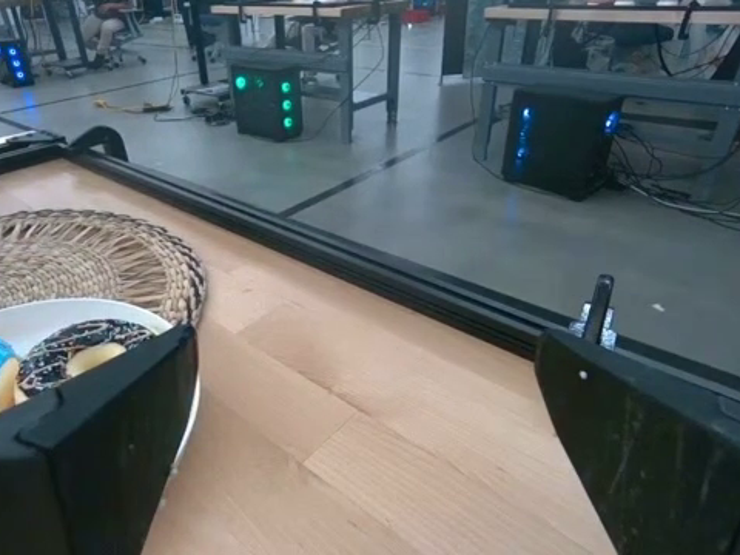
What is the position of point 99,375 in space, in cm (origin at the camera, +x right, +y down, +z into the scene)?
(-4.3, 1.6, 7.6)

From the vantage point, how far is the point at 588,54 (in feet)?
10.312

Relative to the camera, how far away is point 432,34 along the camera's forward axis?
5.520 m

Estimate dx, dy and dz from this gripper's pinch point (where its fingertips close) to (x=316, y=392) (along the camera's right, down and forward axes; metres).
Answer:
(-0.033, 0.052, 0.196)

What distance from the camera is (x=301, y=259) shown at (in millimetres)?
437

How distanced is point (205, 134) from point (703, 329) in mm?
3186

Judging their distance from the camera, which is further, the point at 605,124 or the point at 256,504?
the point at 605,124

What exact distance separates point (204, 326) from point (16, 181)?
0.445 m

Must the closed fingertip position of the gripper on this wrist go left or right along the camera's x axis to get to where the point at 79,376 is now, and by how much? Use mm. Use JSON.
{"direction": "left", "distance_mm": 46}

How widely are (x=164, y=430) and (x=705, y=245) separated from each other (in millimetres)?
2644

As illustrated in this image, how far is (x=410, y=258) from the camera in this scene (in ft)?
7.007

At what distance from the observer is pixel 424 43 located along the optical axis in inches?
217.22

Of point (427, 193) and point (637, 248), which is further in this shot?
point (427, 193)

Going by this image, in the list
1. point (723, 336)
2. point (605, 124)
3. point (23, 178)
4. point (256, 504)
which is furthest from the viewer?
point (605, 124)

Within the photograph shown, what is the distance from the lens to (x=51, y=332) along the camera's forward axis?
1.034 feet

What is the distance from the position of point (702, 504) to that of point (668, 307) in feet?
6.783

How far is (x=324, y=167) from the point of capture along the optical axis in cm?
304.7

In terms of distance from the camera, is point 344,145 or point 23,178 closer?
point 23,178

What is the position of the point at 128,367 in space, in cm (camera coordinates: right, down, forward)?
(-4.0, 1.5, 7.9)

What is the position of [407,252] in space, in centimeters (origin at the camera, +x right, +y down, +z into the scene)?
(15.5, -11.0, 217.4)

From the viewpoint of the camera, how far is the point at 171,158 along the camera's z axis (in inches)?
124.28

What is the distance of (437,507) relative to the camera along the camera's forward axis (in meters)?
0.242

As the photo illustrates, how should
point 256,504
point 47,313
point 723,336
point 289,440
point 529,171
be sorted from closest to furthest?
point 256,504 < point 289,440 < point 47,313 < point 723,336 < point 529,171

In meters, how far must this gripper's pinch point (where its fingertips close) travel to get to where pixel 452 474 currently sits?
0.175

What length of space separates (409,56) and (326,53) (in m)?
2.433

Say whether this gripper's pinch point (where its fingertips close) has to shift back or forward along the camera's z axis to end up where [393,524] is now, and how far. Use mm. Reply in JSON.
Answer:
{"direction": "forward", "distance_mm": 123}

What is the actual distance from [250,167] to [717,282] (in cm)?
239.5
